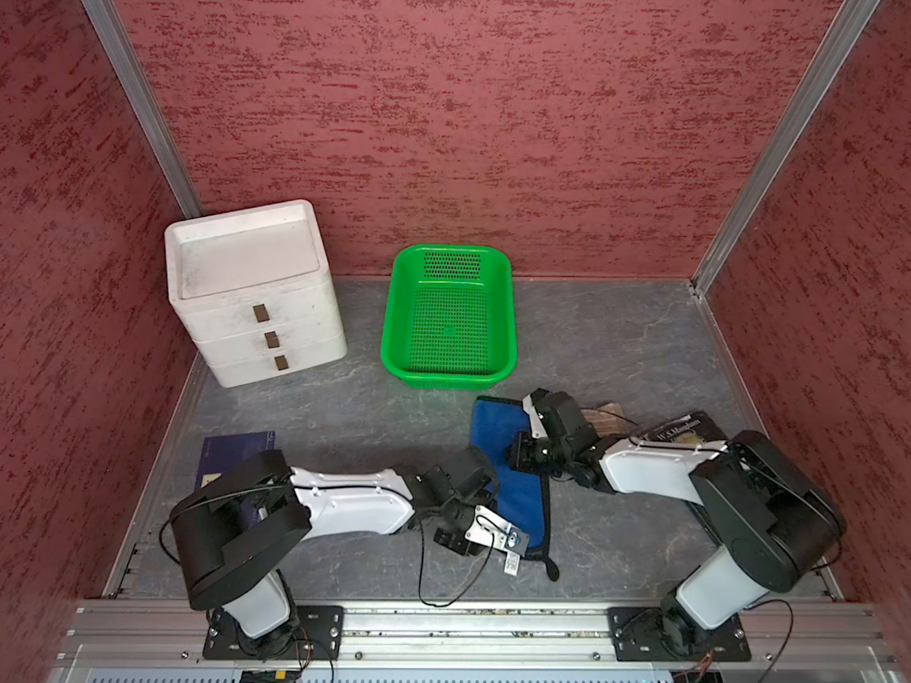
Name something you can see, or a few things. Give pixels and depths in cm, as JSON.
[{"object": "white three-drawer cabinet", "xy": [253, 286], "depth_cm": 88.0}, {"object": "aluminium rail frame", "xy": [816, 672], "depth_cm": 77.0}, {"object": "green plastic basket", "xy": [449, 313], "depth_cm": 115.2}]
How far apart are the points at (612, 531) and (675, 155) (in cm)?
73.8
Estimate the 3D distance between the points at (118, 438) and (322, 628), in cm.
47.6
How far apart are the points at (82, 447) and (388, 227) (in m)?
0.709
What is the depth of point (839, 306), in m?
0.847
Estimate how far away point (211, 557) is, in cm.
44.6
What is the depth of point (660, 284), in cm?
123.5
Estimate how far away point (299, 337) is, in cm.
97.6
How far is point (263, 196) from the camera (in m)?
1.088
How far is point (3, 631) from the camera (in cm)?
64.6
